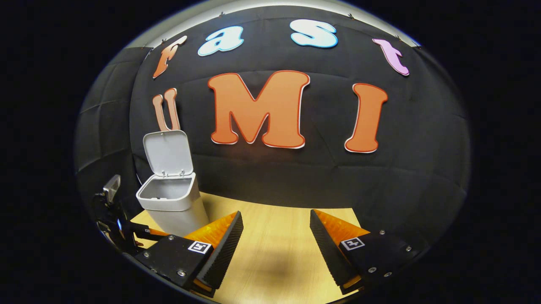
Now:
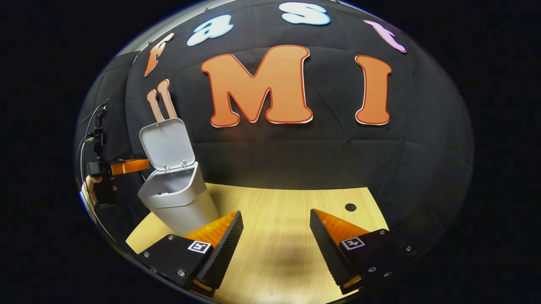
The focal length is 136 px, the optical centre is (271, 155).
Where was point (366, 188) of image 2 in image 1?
[350, 209]
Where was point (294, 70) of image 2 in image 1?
[293, 98]
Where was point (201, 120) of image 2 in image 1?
[203, 133]
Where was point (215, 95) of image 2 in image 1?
[218, 113]
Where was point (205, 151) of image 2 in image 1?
[203, 163]
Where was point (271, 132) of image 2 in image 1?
[266, 153]
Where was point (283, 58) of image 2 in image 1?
[284, 84]
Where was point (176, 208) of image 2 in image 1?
[172, 213]
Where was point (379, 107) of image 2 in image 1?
[368, 136]
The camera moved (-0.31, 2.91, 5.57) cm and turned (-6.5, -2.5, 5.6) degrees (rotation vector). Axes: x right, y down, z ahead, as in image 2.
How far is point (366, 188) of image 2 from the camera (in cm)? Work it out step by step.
In image 1: (350, 209)
Lens distortion: too large to triangulate
Depth by eye ≈ 71.4 cm
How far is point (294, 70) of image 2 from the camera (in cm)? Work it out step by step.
In image 1: (293, 98)
Lens distortion: too large to triangulate
Depth by eye ≈ 39.8 cm
